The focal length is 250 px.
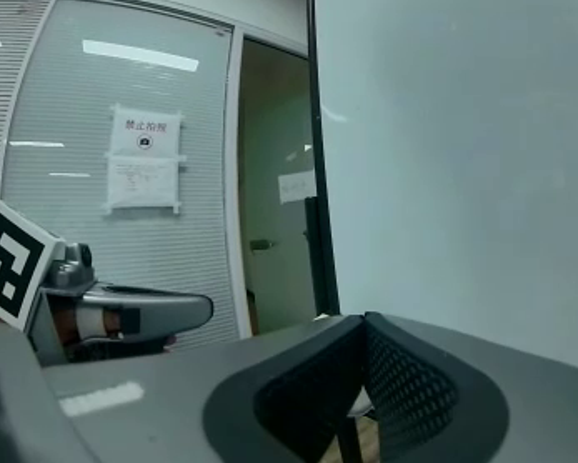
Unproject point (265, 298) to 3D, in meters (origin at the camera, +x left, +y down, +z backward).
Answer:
(0.183, 0.505, -1.946)

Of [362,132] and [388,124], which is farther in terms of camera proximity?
[362,132]

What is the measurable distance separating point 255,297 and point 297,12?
7.039 feet

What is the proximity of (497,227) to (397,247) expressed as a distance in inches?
4.32

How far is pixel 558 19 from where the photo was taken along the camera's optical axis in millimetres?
83

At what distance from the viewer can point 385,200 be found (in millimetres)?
264

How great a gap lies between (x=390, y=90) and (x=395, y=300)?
24.4cm

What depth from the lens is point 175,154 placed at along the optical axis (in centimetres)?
121.3

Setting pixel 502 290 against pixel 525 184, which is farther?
pixel 502 290

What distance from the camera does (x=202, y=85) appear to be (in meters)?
1.268

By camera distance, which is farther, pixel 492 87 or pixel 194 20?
pixel 194 20

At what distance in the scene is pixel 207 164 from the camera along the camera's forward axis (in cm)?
129.3

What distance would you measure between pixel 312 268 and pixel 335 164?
0.501 feet

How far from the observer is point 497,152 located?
15.7 centimetres

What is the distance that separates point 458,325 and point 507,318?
49 mm

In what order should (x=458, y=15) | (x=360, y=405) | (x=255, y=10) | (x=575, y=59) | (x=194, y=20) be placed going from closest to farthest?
(x=575, y=59)
(x=458, y=15)
(x=360, y=405)
(x=194, y=20)
(x=255, y=10)

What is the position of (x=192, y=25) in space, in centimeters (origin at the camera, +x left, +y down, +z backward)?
(64.2, -114.1, -121.6)

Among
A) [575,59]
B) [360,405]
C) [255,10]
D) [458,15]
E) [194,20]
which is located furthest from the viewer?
[255,10]

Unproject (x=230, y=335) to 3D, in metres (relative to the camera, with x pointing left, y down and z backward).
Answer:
(0.314, 0.534, -1.324)

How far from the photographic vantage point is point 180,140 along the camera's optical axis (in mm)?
1229

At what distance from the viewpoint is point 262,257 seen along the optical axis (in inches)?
75.46

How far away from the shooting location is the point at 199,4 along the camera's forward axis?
1192 mm

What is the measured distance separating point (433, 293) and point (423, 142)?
15.8 centimetres
